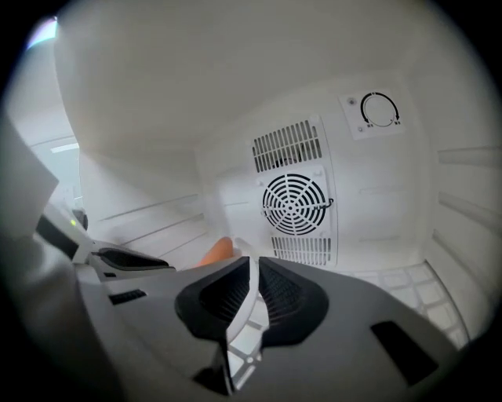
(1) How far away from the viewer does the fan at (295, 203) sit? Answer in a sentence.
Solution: That's 0.138 m.
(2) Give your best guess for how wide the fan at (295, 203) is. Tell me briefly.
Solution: Just about 0.081 m.
